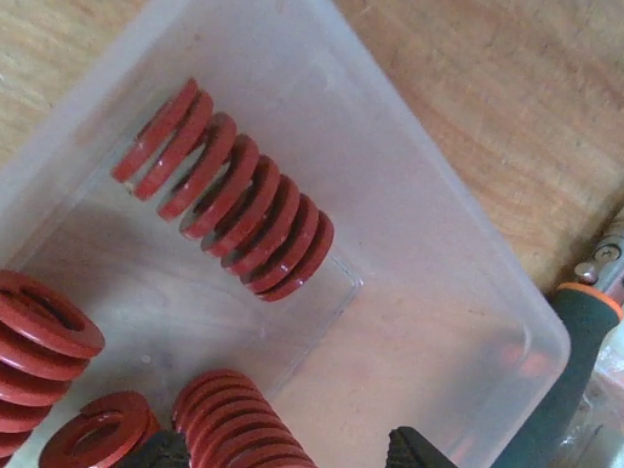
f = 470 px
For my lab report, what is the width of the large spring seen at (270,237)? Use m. 0.027 metres
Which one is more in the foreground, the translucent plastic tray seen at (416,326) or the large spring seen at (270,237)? The large spring
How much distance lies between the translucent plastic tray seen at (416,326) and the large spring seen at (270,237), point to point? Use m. 0.089 metres
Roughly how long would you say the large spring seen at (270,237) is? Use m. 0.052 metres
